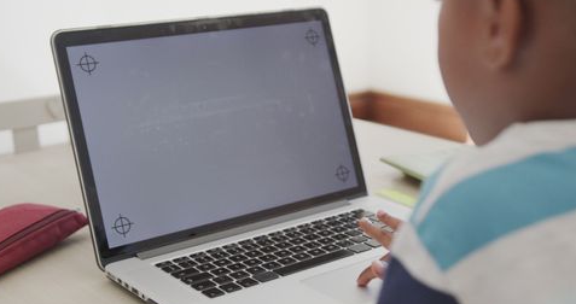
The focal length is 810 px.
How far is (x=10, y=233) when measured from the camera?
95cm

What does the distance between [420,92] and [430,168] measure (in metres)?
1.92

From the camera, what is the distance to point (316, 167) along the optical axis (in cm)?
107

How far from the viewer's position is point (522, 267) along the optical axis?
1.56 feet

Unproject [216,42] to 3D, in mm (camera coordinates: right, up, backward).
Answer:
(-90, 138, -1026)

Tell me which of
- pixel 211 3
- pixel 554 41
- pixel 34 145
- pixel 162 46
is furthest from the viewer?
pixel 211 3

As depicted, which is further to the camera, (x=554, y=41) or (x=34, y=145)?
(x=34, y=145)

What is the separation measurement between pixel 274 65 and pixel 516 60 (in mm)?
558

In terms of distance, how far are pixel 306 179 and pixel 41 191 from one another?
42cm

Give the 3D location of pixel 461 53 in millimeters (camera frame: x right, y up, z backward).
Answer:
(124, 70, -575)

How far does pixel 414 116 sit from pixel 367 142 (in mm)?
1711

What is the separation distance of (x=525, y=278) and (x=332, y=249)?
0.46m

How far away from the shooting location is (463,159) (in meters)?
0.52

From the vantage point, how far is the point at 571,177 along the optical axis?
0.49 m

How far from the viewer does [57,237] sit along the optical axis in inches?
38.7

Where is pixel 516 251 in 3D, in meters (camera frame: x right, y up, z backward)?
(0.13, -0.06, -0.48)

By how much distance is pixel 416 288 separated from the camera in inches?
19.9

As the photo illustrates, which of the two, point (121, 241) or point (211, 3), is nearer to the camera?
point (121, 241)

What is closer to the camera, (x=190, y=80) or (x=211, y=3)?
(x=190, y=80)

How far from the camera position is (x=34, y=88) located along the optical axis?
237 cm

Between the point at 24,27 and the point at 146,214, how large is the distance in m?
1.57

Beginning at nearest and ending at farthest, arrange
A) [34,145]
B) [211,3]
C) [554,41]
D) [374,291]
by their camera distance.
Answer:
1. [554,41]
2. [374,291]
3. [34,145]
4. [211,3]

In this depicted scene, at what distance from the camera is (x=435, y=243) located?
0.50 m
